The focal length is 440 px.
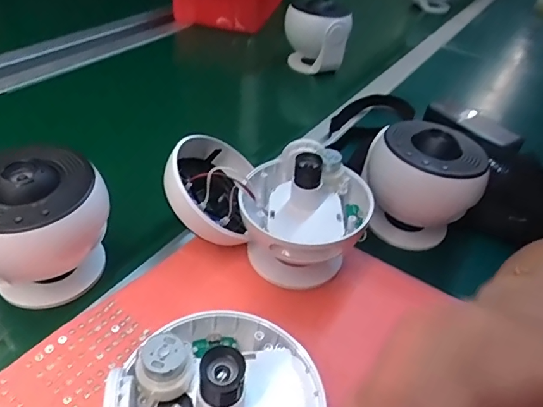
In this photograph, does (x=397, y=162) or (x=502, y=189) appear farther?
(x=502, y=189)

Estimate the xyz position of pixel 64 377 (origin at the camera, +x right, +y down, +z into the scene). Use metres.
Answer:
(-0.154, 0.130, 0.330)

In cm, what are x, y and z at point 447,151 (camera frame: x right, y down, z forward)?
(16.9, -5.0, 42.6)

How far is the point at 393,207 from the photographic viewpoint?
1.604 feet

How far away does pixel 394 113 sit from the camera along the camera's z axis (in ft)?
2.329

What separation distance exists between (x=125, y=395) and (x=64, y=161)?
0.219 meters

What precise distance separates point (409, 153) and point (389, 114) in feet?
1.014

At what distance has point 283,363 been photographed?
11.09 inches

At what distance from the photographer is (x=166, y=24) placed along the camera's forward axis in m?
0.970

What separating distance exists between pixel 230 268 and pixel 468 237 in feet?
0.851

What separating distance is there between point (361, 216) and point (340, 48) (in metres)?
0.478

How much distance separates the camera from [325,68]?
31.30 inches

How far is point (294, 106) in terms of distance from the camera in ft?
2.927

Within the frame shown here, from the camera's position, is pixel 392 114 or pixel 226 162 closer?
pixel 226 162

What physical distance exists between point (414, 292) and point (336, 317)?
7.9cm

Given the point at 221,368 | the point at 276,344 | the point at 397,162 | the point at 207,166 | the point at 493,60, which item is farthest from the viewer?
the point at 493,60

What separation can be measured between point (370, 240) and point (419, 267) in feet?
0.194

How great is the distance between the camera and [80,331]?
14.10 inches

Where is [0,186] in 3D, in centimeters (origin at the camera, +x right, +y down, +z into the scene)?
(-20.8, -1.3, 34.0)

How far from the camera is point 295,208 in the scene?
0.388 metres

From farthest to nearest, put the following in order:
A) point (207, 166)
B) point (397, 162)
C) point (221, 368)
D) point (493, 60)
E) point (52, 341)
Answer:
point (493, 60) > point (207, 166) > point (397, 162) > point (52, 341) > point (221, 368)

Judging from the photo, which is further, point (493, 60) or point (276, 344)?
point (493, 60)

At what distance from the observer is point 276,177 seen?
445 millimetres
